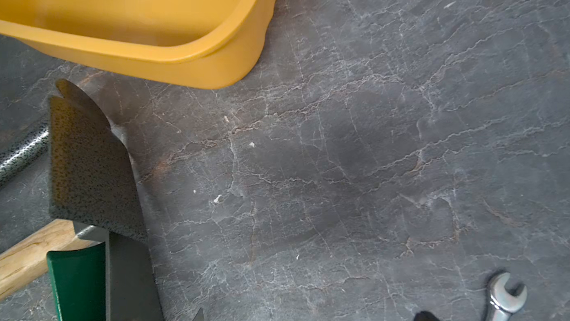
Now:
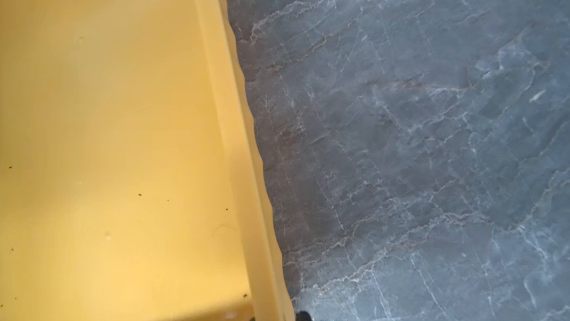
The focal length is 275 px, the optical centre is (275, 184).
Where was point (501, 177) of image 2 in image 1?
[415, 54]
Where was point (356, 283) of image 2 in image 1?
[304, 114]
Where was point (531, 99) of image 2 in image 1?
[445, 6]
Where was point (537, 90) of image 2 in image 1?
[450, 1]
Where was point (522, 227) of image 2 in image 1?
[422, 88]
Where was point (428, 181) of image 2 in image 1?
[367, 52]
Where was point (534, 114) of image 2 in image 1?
[445, 16]
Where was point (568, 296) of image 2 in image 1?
[442, 134]
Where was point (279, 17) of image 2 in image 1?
out of view
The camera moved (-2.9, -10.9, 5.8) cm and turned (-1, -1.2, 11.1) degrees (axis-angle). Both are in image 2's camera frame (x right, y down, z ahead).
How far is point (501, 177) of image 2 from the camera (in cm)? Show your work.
Match in image 1: (415, 54)
Lens distortion: small, but non-square pixels can throw off triangulation
Depth by eye ≈ 14.3 cm
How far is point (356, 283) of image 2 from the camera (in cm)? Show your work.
Match in image 1: (304, 114)
Lens distortion: small, but non-square pixels can throw off triangulation
Depth by eye ≈ 15.3 cm
